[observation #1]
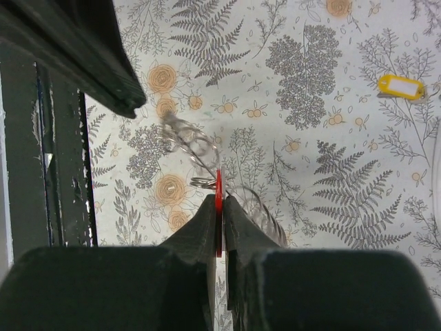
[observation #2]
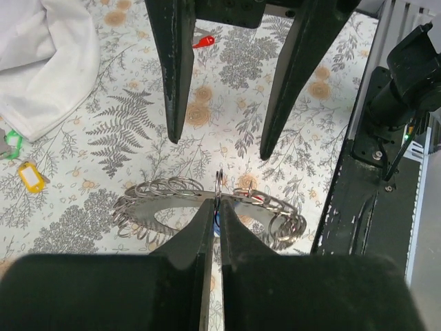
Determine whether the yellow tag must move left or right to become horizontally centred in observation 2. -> right
